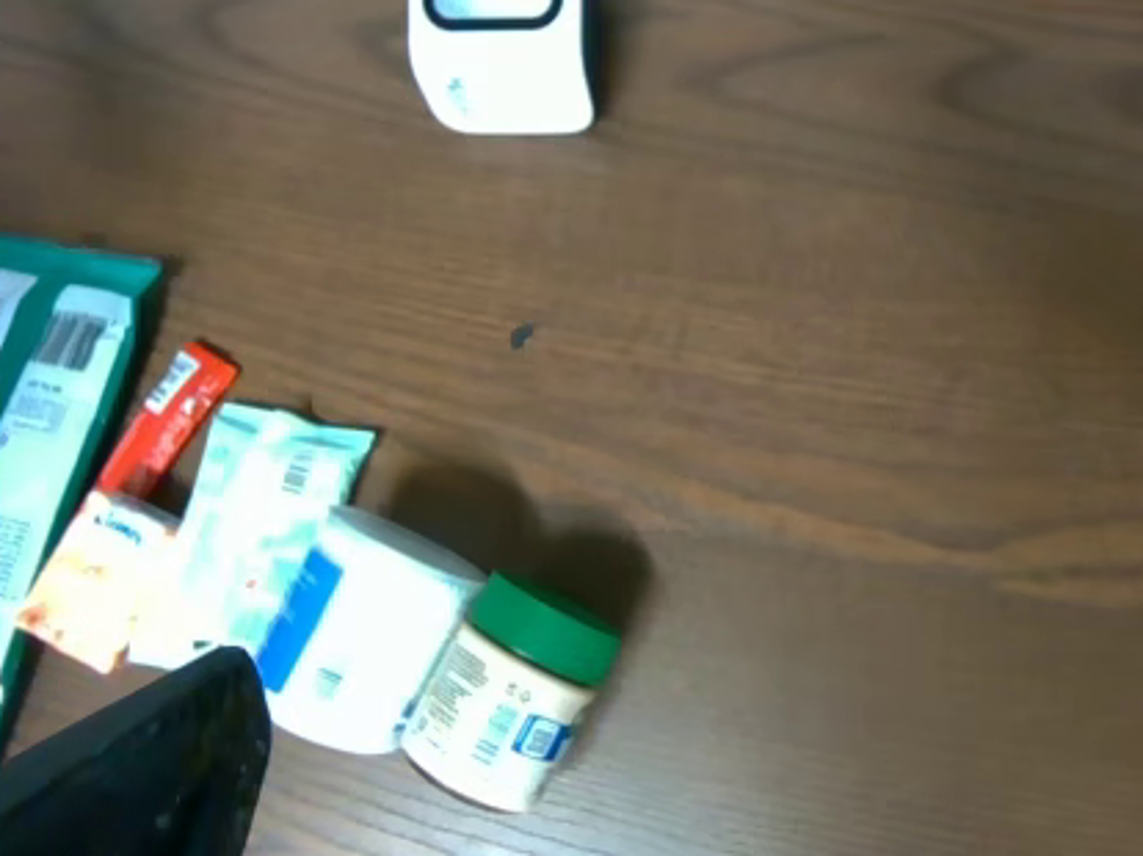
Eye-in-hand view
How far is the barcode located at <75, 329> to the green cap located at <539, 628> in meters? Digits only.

0.314

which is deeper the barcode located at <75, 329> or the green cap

barcode

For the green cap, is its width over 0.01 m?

Yes

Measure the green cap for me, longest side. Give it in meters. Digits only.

0.062

